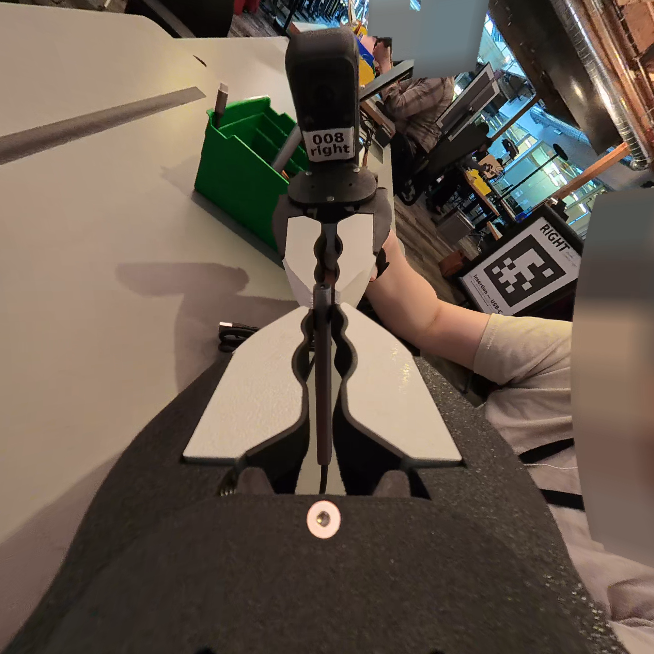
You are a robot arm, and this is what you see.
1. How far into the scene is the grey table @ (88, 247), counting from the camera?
257 millimeters
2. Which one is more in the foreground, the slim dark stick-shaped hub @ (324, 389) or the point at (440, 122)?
the slim dark stick-shaped hub @ (324, 389)
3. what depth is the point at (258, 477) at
58 millimeters
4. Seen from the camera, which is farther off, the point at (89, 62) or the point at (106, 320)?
the point at (89, 62)
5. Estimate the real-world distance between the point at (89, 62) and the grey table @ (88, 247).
339 millimeters
